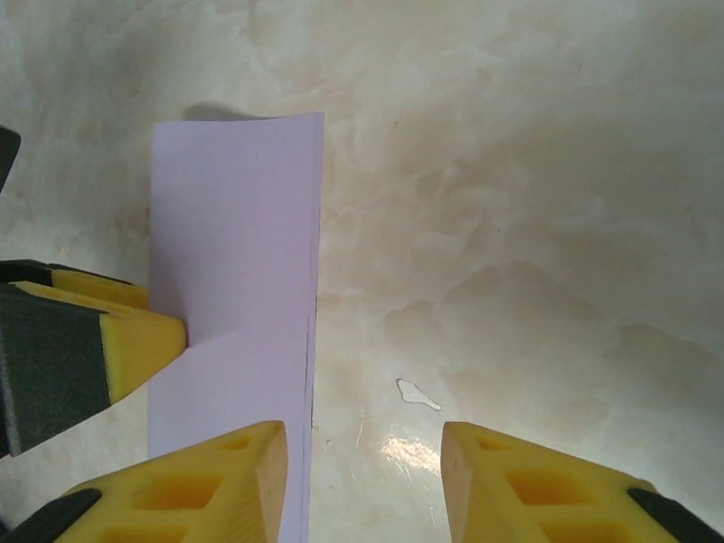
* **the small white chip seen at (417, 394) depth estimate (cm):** 14
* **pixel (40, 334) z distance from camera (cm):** 15
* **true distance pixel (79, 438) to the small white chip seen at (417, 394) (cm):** 28
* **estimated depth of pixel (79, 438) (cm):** 31
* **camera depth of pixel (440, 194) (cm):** 14
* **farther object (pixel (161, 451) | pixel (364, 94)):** pixel (161, 451)
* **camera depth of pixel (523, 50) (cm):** 12
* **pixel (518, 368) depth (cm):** 12
